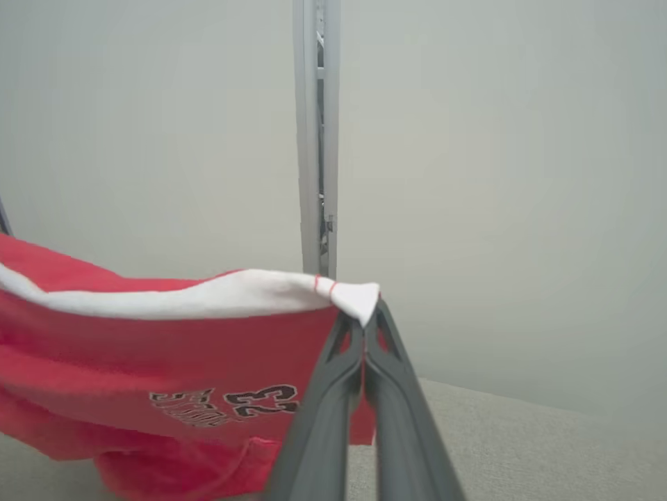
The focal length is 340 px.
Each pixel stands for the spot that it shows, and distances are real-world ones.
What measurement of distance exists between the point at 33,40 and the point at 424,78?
856 mm

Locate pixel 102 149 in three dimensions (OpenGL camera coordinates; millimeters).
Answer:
(-530, 231, -838)

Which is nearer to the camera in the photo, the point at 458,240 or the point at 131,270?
the point at 458,240

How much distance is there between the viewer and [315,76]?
0.616 m

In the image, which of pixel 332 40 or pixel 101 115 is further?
pixel 101 115

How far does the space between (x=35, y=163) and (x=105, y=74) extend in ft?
1.234

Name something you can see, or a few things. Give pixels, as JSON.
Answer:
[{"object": "red cloth", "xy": [124, 361]}]

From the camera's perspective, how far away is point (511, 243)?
57.4 centimetres

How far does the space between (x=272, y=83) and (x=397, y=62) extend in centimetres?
22.4

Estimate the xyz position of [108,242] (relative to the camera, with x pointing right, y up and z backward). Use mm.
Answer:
(-593, 20, -944)

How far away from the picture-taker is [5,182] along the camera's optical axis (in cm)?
101.5

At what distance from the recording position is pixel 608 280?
0.528m

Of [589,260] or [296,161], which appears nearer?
[589,260]

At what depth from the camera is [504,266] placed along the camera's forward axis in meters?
0.590

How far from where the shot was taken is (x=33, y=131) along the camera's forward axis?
90.2 cm

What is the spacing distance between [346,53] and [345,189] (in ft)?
0.735

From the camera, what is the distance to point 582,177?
506 mm

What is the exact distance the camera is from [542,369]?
61.3 centimetres
